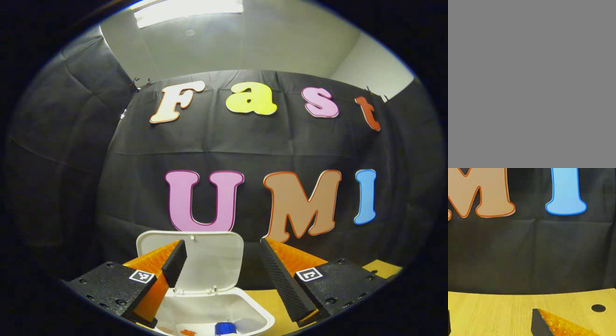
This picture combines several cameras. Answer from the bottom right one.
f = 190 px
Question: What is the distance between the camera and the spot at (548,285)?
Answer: 754 mm

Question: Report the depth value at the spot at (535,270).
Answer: 727 mm

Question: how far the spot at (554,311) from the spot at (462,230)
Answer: 470 mm

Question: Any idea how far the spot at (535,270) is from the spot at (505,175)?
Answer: 419 mm

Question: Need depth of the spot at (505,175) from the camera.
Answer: 601 mm

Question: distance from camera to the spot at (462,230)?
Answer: 649 mm

